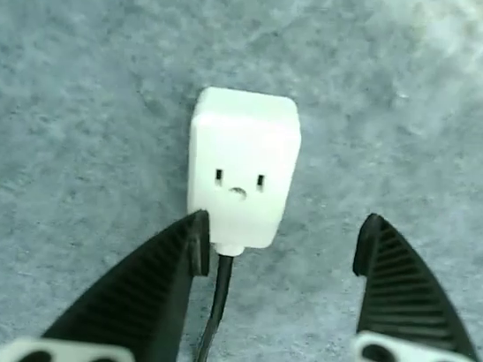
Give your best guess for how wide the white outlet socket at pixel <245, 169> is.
3.1 cm

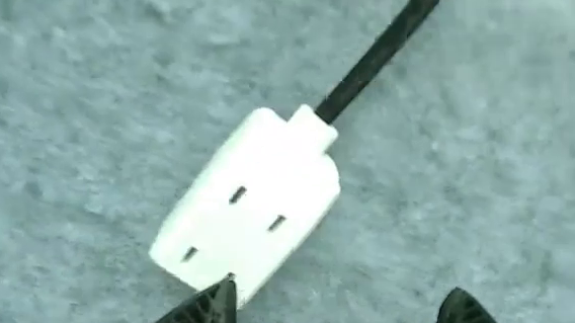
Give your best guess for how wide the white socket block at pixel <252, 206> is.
3.2 cm

